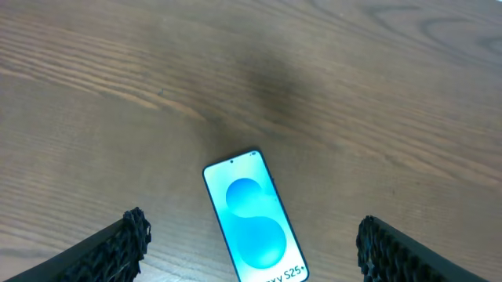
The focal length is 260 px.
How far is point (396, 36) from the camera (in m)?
0.400
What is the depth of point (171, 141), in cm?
31.1
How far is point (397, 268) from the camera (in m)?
0.073
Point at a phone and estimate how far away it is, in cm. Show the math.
Location: (255, 225)
Endpoints: (223, 235), (285, 212)
Size in the image = √((285 - 223)² + (235 - 212)²) = 66 px
Real size ≈ 7.4 cm
Depth = focal length · real size / size in the image = 260 · 7.4 / 66 = 29.2 cm
